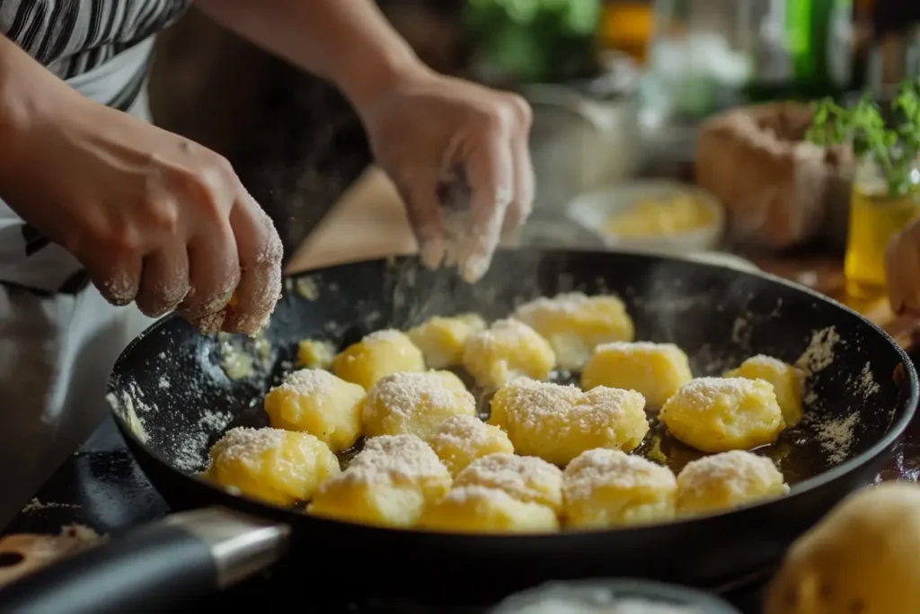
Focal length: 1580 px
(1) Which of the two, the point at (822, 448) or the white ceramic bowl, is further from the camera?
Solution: white ceramic bowl
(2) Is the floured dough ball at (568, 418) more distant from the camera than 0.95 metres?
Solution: No
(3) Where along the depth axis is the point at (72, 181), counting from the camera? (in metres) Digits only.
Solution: 0.570
